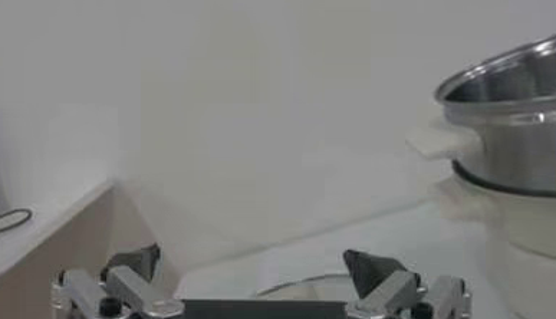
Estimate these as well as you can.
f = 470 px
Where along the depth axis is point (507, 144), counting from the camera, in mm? 369 mm
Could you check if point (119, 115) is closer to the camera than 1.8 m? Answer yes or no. yes
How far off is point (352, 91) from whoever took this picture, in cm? 74.6 cm
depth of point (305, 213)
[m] 0.805 m
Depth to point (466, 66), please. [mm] 725 mm
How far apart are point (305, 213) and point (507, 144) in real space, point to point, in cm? 46.6 cm
